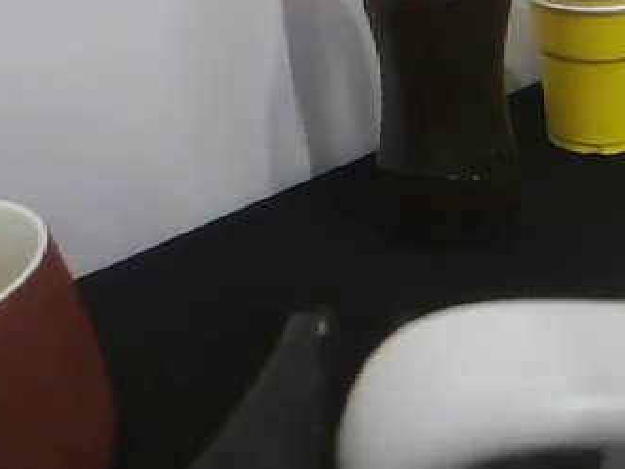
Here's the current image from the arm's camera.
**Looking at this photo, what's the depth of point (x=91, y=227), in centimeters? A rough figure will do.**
The camera is 39 cm from point (x=91, y=227).

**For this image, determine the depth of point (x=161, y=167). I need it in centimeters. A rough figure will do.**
40 cm or so.

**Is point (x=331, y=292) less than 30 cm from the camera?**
no

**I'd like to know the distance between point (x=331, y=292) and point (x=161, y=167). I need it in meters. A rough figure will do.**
My estimate is 0.10 m.

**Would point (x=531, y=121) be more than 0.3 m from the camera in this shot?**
yes

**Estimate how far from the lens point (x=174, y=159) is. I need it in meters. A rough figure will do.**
Close to 0.41 m.

